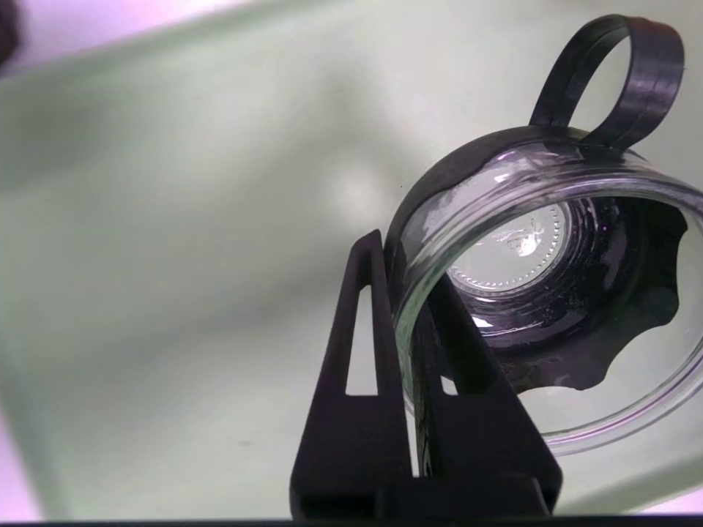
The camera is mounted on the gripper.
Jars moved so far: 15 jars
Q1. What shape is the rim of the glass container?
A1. Round

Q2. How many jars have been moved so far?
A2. 15 jars

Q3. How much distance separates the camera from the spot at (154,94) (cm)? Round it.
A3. about 21 cm

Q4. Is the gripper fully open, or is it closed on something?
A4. The gripper is closed on the wall of the glass container.

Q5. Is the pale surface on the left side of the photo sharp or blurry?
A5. Blurry

